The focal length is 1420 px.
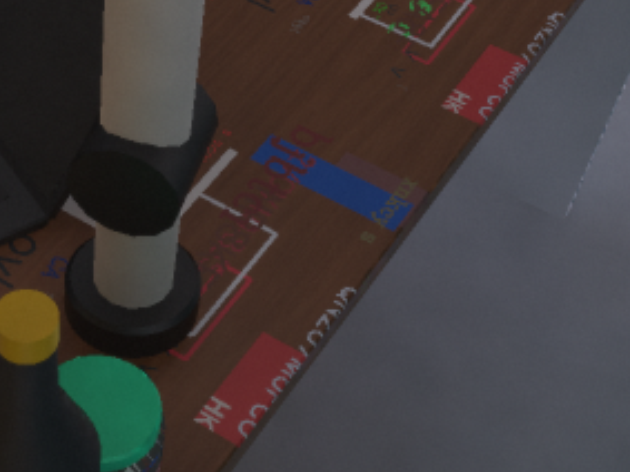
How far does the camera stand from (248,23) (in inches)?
48.36

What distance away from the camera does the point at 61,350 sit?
0.980m

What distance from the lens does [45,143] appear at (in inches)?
41.11

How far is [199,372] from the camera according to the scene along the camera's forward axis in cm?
98.6

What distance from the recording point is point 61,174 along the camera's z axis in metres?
1.033

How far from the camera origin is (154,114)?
0.831 metres

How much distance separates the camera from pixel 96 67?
3.331 feet

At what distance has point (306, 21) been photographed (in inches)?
48.82
